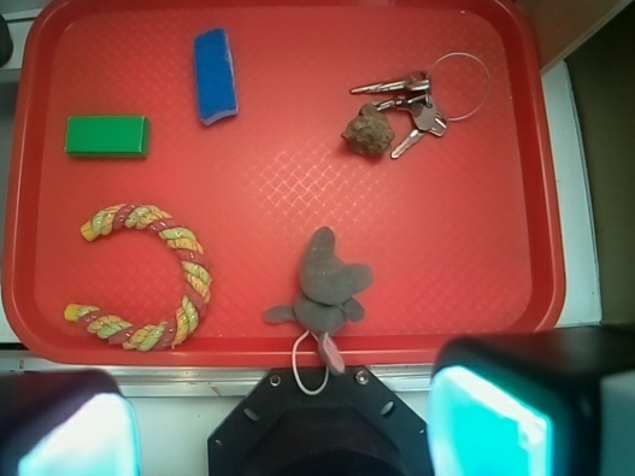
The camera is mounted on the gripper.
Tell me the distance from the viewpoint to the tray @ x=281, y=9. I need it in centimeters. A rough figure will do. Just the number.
31
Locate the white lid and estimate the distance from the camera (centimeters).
not in view
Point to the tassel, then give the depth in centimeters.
not in the image
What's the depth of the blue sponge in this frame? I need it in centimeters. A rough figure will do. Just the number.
29
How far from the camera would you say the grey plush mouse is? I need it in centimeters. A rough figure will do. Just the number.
25
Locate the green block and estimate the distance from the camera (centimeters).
x=107, y=136, 28 centimetres
